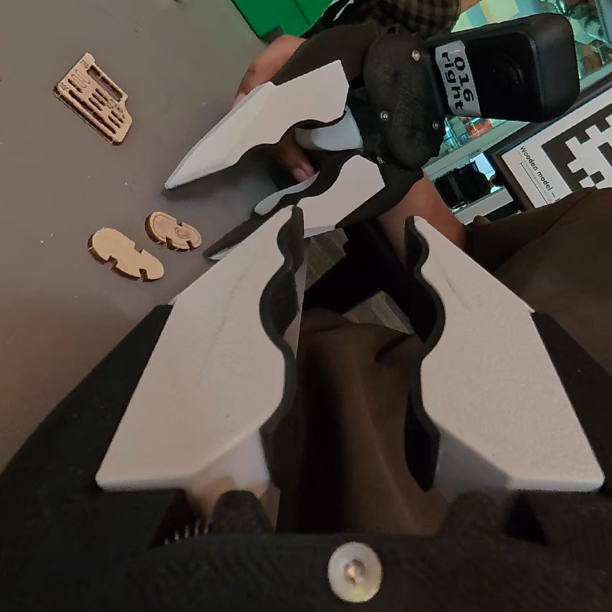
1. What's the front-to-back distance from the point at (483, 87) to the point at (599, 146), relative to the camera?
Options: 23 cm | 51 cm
51 cm
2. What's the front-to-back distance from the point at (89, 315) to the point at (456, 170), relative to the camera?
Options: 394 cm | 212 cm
394 cm
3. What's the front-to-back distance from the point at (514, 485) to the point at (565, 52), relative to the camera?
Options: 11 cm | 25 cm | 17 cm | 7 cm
11 cm
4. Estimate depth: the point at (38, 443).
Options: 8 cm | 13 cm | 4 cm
8 cm
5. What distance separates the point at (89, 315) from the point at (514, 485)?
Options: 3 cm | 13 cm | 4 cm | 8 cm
13 cm
